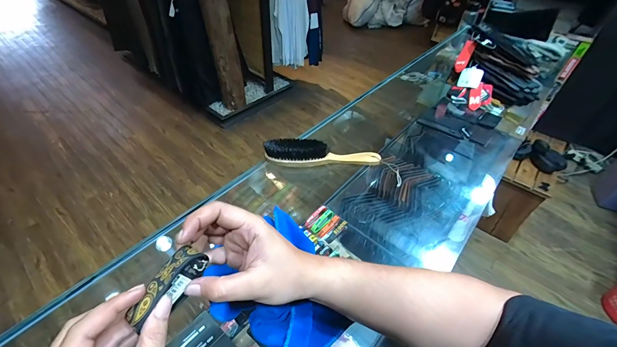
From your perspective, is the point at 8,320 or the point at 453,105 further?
the point at 8,320

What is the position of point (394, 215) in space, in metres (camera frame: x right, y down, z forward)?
(0.329, 0.163, 1.091)

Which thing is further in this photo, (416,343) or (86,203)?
(86,203)

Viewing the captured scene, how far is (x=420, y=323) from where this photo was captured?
0.33 m

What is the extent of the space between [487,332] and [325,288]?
7.64 inches

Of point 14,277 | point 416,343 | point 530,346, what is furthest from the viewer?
point 14,277

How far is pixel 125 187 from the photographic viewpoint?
2.22m

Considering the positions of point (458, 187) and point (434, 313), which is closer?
point (434, 313)

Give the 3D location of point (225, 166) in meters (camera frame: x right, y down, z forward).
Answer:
(-0.720, -0.062, 2.463)

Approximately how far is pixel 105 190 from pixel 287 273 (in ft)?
8.02

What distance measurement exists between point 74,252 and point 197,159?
108.3 centimetres

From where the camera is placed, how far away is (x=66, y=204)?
2076mm

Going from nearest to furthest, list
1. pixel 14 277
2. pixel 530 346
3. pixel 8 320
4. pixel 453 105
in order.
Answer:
pixel 530 346 < pixel 453 105 < pixel 8 320 < pixel 14 277

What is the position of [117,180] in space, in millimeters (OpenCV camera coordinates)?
(-1544, 60, 2277)

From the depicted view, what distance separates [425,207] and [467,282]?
91.7 cm

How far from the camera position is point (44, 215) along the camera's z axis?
1997 mm

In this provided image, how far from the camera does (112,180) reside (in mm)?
2282

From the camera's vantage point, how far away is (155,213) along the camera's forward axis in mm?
2005

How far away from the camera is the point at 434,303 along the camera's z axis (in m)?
0.34

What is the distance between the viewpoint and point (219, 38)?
2.41 m

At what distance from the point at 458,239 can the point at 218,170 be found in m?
1.87

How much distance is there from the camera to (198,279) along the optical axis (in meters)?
0.28

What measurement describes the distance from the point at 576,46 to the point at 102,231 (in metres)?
3.54
